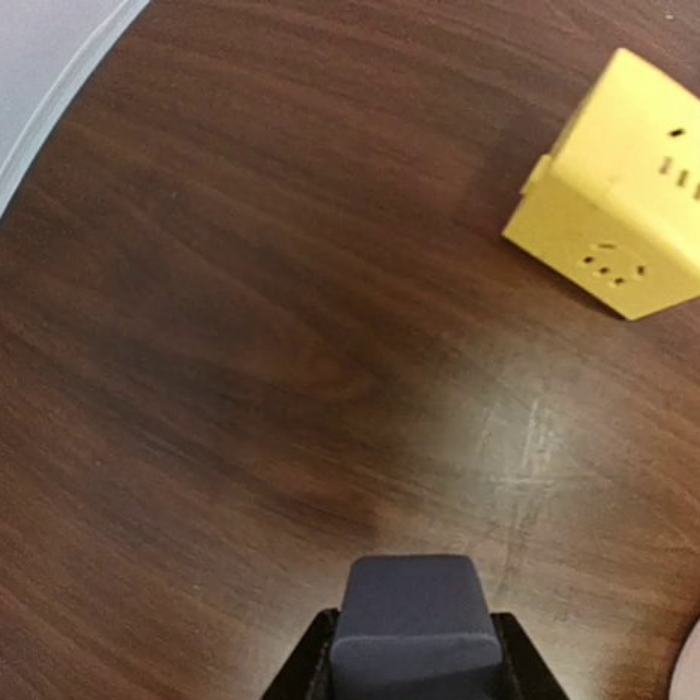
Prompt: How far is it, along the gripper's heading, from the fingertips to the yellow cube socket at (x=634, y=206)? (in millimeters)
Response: Roughly 66mm ahead of the tips.

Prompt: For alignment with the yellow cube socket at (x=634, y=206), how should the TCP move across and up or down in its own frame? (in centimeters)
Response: It's 5.8cm to the right and 7.8cm up.

